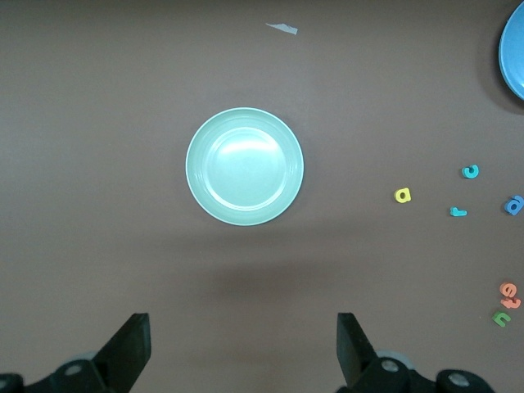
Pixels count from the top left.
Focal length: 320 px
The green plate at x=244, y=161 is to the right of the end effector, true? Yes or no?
no
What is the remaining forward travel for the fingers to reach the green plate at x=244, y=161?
About 39.6 centimetres along the axis.
